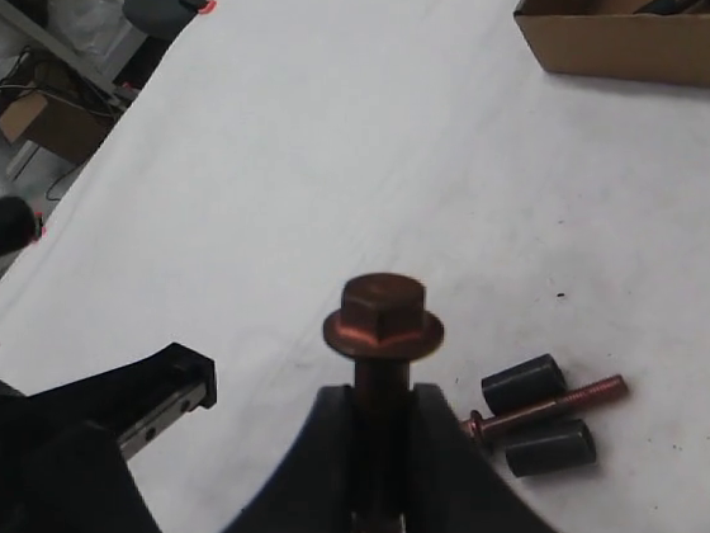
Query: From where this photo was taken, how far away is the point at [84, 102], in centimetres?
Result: That's 213.1 centimetres.
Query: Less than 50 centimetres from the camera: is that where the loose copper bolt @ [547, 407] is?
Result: yes
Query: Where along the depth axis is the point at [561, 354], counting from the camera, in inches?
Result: Estimated at 11.3 inches.
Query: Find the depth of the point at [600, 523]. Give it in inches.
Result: Roughly 9.8 inches.
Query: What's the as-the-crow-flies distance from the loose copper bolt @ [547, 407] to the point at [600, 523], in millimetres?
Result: Looks like 48 millimetres.
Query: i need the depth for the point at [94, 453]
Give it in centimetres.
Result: It's about 14.3 centimetres away.
